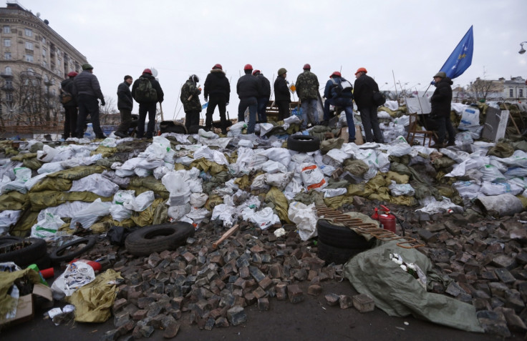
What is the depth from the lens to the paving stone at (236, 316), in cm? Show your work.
Edge pixels: (236, 305), (236, 325)
Real size parallel to the image plane ≈ 17.3 cm
Size in the image = 325 - 305 = 20 px
Focal length ≈ 270 px
Depth = focal length × real size / size in the image = 270 × 17.3 / 20 = 233.6 cm
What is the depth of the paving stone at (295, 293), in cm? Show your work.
Edge pixels: (295, 284), (295, 303)
Real size parallel to the image plane ≈ 18.4 cm
Size in the image = 303 - 284 = 19 px
Depth = focal length × real size / size in the image = 270 × 18.4 / 19 = 261.5 cm
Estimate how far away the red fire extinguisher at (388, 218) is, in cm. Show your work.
Edge pixels: (380, 205), (395, 232)
Real size parallel to the image plane ≈ 38.8 cm
Size in the image = √((395 - 380)² + (232 - 205)²) = 31 px
Depth = focal length × real size / size in the image = 270 × 38.8 / 31 = 337.9 cm
